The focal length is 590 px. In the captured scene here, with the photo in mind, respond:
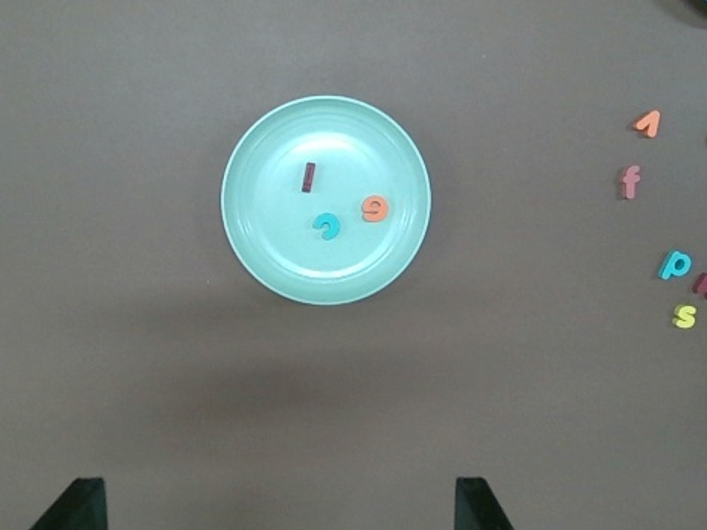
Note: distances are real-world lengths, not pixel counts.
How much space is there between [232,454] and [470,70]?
0.46m

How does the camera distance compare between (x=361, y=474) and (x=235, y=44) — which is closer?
(x=235, y=44)

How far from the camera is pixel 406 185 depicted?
574mm

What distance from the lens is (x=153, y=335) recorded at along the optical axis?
0.59m

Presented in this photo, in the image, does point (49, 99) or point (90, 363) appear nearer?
point (49, 99)

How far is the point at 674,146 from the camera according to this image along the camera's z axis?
611 mm

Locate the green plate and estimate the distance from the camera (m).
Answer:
(270, 238), 0.575 m

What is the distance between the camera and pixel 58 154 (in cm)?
54.6

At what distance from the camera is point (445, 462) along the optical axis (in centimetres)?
64.6

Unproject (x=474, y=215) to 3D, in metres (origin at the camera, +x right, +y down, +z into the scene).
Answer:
(0.121, -0.050, 0.601)

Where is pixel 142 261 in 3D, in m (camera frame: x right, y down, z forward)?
(-0.209, -0.004, 0.572)

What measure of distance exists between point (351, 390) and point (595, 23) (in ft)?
1.43

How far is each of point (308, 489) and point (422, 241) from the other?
0.29 m

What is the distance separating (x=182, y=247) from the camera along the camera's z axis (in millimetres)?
574

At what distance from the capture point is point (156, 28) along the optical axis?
0.54 meters

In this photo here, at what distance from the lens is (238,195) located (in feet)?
1.82

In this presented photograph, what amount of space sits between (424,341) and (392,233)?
12.1 cm

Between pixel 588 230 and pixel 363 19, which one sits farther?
pixel 588 230
